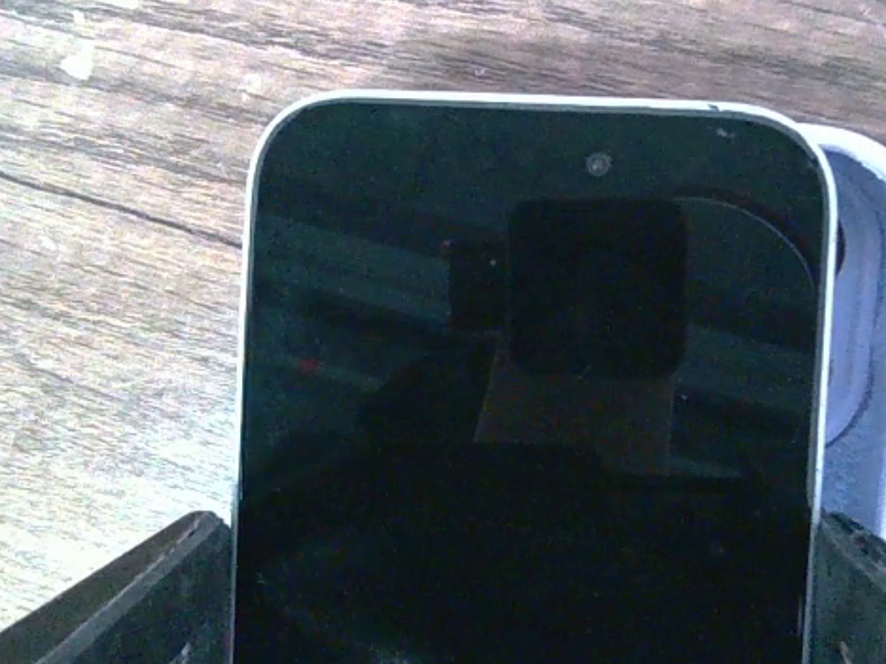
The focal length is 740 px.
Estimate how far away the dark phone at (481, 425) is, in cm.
8.9
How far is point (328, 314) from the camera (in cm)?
9.2
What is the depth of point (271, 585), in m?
0.091
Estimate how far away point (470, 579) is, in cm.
8.9
